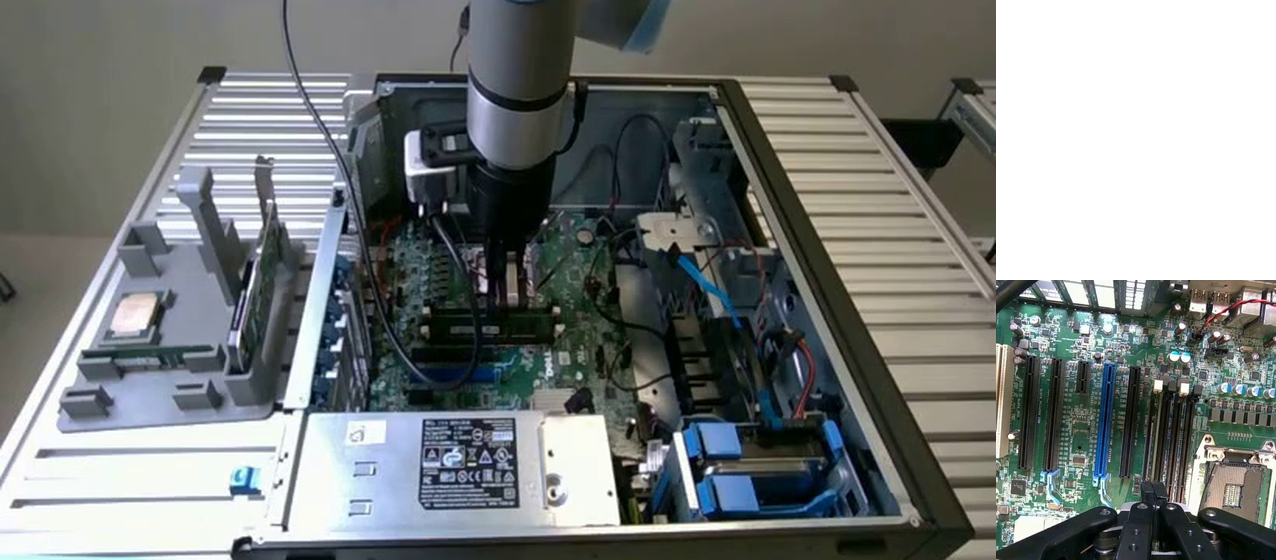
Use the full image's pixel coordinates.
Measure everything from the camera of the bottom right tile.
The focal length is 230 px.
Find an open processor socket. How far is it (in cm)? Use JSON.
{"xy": [1237, 490], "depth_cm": 20.0}
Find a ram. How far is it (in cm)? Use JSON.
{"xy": [1153, 444], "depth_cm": 19.4}
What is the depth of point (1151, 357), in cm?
19.2
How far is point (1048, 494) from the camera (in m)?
0.18
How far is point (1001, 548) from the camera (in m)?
0.19
